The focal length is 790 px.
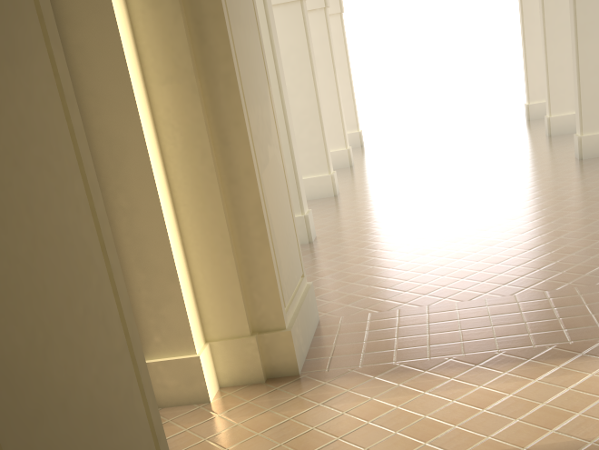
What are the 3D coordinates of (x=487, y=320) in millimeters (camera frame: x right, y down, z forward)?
(1785, 894, 7420)

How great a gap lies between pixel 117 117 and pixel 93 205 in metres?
2.94

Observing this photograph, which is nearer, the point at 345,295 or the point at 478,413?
the point at 478,413

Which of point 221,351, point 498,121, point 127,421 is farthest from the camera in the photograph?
point 498,121

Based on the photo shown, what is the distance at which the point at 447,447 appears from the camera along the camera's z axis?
5148 millimetres

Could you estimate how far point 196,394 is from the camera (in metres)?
6.66

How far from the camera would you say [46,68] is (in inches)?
129

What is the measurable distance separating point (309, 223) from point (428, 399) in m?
6.31

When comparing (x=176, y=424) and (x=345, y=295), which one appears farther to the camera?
(x=345, y=295)

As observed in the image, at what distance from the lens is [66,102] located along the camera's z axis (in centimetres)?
340

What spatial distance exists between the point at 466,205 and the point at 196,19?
7.32m

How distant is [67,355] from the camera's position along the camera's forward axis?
3.00 m

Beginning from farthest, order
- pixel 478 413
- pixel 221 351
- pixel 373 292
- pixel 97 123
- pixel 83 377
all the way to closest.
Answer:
pixel 373 292 → pixel 221 351 → pixel 97 123 → pixel 478 413 → pixel 83 377

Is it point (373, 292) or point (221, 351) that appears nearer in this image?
point (221, 351)

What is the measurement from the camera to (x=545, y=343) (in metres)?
6.62

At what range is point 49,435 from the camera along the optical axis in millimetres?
2759

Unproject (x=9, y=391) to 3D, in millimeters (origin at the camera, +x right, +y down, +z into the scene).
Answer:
(-942, 539, 2576)

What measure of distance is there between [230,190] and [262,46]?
1.73 metres

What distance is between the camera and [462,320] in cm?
755

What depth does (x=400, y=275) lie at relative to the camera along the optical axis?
9.45m

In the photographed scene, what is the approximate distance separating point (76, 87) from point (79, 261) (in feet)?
11.0

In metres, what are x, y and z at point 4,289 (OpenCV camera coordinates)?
(-0.97, 0.22, 2.67)

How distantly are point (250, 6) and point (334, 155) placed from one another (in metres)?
12.1
